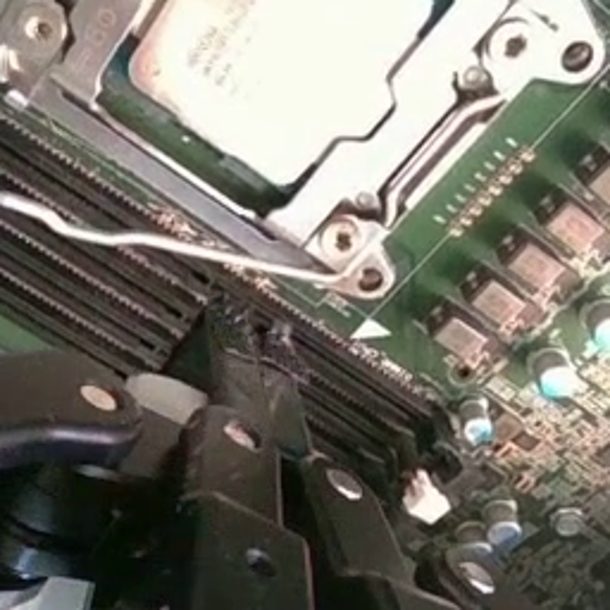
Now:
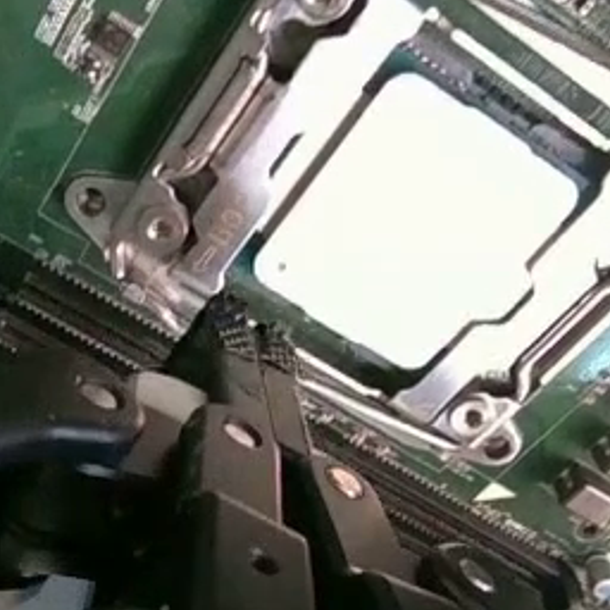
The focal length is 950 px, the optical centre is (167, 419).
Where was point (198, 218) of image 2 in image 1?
[74, 17]
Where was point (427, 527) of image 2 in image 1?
[316, 371]
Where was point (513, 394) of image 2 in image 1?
[381, 218]
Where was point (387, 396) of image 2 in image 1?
[260, 217]
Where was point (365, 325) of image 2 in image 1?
[238, 138]
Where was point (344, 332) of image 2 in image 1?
[220, 147]
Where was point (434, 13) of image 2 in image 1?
out of view
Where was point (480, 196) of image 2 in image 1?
[340, 1]
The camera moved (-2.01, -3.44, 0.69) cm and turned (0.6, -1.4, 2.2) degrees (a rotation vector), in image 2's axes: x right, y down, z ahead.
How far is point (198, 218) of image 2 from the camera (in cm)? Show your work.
Same point in image 1: (74, 17)
Lens distortion: small
Without the rotation = (74, 17) rotated by (-0.6, 1.4, -2.2) degrees = (83, 33)
Shift in y = 33 − 218 = -185 px
Pixels from centre = 33 − 419 = -386 px
Depth = (focal length × move down − pixels from centre × move ahead) ÷ shift = (950 × (-3.44) − (-386) × 0.69) ÷ (-185) = (-3268 − (-266.34)) ÷ (-185) = -3001.66 ÷ (-185) = 16.2 cm
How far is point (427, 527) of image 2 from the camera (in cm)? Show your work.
Same point in image 1: (316, 371)
Lens distortion: small
Without the rotation = (316, 371) rotated by (-0.6, 1.4, -2.2) degrees = (338, 375)
Shift in y = 375 − 527 = -152 px
Pixels from centre = 375 − 419 = -44 px
Depth = (focal length × move down − pixels from centre × move ahead) ÷ shift = (950 × (-3.44) − (-44) × 0.69) ÷ (-152) = (-3268 − (-30.36)) ÷ (-152) = -3237.64 ÷ (-152) = 21.3 cm
